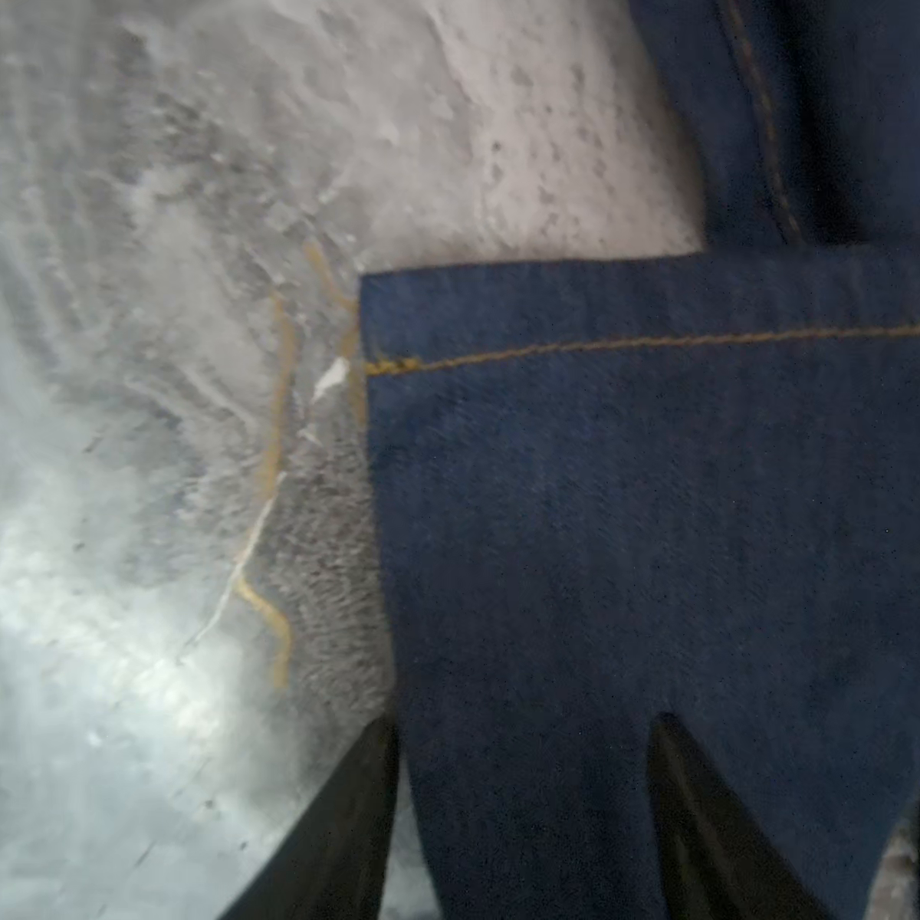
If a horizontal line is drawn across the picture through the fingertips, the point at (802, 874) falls below it.
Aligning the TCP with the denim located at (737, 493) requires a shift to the right.
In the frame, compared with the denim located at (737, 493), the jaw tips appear lower.
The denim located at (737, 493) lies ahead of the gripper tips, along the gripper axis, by 2.3 centimeters.
